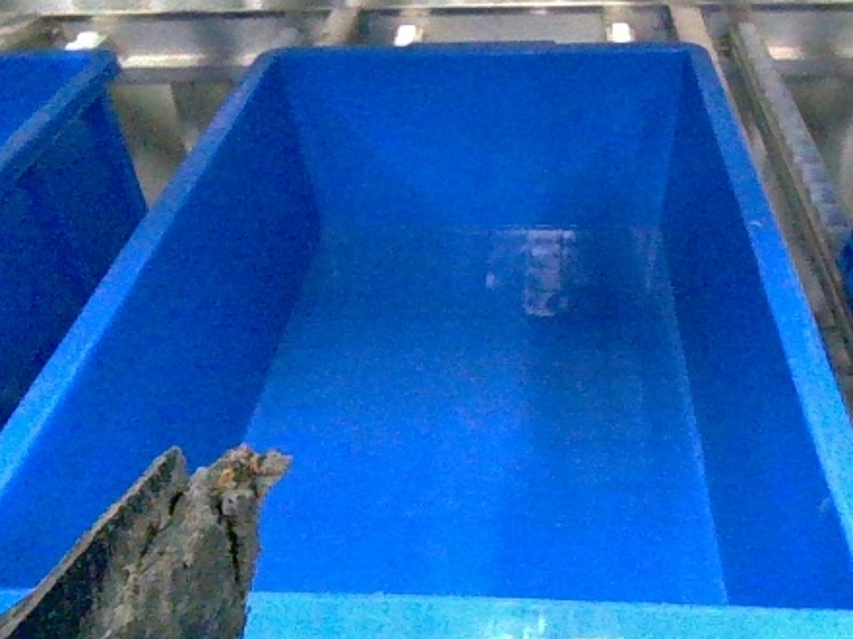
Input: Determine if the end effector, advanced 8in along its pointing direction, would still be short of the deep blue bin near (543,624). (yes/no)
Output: No.
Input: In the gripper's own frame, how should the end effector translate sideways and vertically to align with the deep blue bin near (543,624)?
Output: Left: 0.1in; down: 5.5in.
